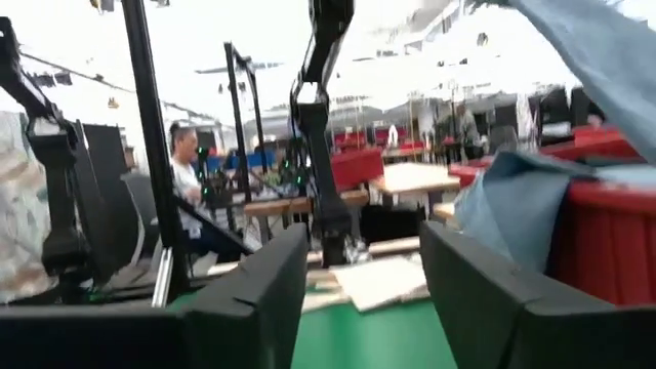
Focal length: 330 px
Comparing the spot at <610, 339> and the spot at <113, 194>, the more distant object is the spot at <113, 194>.
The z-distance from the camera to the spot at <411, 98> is 4.898 meters.
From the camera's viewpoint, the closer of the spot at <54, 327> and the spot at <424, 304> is the spot at <54, 327>.
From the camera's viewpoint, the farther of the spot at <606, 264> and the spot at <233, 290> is the spot at <606, 264>.
